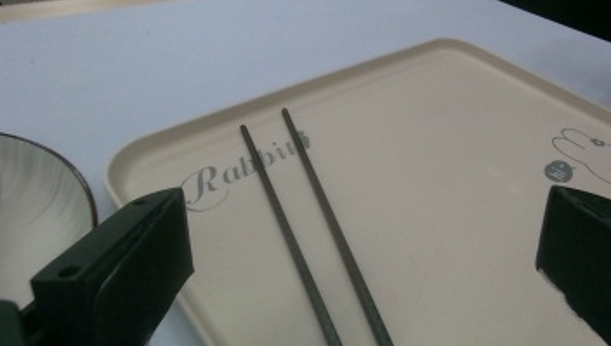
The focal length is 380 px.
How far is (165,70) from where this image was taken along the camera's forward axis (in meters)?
0.324

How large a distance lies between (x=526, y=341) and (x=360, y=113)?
190 mm

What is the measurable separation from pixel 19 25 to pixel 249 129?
0.849 feet

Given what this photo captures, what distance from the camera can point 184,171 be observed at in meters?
0.237

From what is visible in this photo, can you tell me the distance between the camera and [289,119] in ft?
0.925

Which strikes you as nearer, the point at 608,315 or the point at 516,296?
the point at 608,315

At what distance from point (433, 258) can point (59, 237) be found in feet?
0.617

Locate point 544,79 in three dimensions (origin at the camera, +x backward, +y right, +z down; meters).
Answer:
(-0.357, 0.234, -0.092)

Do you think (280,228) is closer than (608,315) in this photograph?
No

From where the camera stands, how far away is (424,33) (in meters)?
0.436

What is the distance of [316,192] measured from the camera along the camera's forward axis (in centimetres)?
23.3

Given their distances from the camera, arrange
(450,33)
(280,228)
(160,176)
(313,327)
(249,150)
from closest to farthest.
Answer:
(313,327), (280,228), (160,176), (249,150), (450,33)

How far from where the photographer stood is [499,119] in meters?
0.314

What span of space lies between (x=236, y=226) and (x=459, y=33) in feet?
1.245

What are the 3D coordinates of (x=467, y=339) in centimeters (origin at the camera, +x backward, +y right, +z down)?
(-17.3, 7.7, 7.9)

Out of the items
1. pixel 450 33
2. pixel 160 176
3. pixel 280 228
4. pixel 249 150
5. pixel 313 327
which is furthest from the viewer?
pixel 450 33

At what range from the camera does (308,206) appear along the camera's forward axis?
225 millimetres

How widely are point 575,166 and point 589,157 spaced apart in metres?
0.023

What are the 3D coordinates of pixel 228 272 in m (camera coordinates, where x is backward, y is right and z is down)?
(-0.189, -0.038, 0.049)

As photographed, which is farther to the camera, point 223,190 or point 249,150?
point 249,150

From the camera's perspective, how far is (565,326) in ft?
0.596

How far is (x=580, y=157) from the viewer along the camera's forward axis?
0.285m

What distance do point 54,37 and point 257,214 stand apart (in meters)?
0.277
